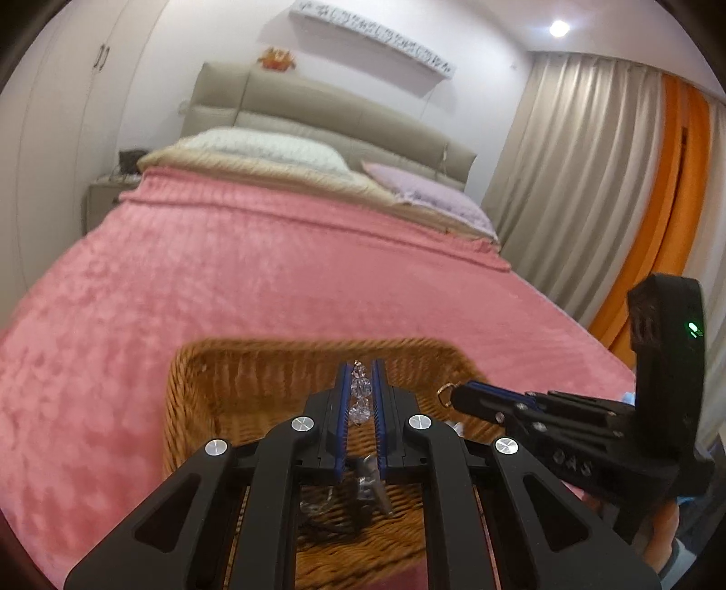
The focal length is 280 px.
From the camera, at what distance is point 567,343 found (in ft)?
2.223

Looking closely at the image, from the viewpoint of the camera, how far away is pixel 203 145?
2.508 ft

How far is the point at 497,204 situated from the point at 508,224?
21.9 centimetres

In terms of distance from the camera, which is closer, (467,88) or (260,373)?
(260,373)

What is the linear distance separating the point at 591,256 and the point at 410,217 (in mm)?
1282

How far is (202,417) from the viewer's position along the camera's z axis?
16.6 centimetres

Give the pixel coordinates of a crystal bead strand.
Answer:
(360, 399)

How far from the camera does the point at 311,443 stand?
0.238ft

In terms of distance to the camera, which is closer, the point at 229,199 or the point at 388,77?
the point at 229,199

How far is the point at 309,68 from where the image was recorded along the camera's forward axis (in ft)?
4.005

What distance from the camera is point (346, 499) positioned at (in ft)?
0.471

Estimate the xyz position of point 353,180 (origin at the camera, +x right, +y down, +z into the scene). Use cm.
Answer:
(-3.6, -47.3, 103.5)

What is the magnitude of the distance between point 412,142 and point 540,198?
1068 mm

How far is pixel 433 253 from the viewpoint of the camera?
97.6 centimetres

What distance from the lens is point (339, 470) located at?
6.6cm

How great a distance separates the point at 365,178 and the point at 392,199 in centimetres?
20.1

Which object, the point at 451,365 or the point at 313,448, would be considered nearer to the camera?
the point at 313,448

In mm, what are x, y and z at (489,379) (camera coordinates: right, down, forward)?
(195, 121, 388)
